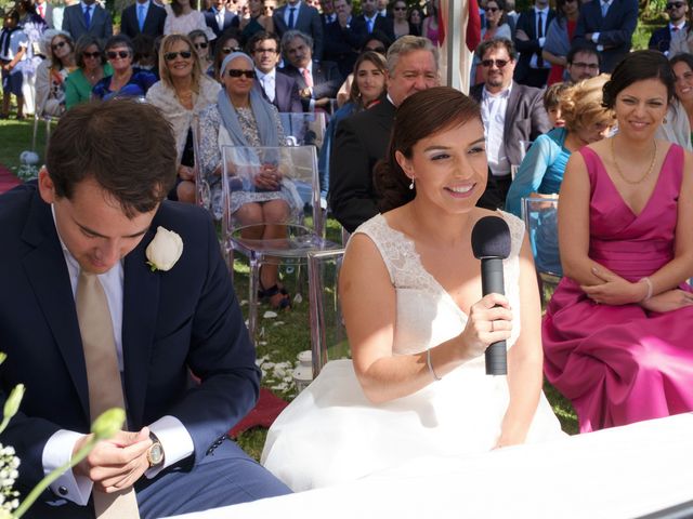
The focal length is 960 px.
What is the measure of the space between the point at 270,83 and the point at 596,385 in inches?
223

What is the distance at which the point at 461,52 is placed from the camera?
5.48 meters

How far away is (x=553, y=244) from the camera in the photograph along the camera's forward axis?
4.54 meters

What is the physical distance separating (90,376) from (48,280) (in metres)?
0.23

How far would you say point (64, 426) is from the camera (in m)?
2.11

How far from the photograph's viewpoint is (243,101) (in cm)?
661

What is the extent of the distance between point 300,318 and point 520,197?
1.58 m

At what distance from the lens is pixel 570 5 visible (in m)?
10.9

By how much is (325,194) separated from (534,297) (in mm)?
4451

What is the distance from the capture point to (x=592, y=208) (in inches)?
150

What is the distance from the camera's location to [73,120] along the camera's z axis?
1854 millimetres

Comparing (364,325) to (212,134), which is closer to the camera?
(364,325)

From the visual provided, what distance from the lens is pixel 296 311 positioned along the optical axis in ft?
20.0

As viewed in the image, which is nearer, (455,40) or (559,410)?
(559,410)

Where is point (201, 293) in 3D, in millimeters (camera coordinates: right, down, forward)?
(-341, 80, 2260)

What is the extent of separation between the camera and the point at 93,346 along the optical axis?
210 centimetres

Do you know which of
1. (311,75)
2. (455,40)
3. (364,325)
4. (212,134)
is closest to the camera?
(364,325)

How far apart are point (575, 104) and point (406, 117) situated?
229 cm

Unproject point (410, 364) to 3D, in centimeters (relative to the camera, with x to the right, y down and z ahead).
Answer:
(17, 27, 246)

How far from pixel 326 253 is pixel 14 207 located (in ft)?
4.96

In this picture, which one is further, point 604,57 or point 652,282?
point 604,57

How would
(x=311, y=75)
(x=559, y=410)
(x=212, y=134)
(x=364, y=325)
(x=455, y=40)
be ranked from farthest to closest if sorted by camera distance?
(x=311, y=75) > (x=212, y=134) > (x=455, y=40) > (x=559, y=410) > (x=364, y=325)

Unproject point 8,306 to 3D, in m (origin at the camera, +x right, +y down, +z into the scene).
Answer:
(-0.72, 0.10, 2.03)
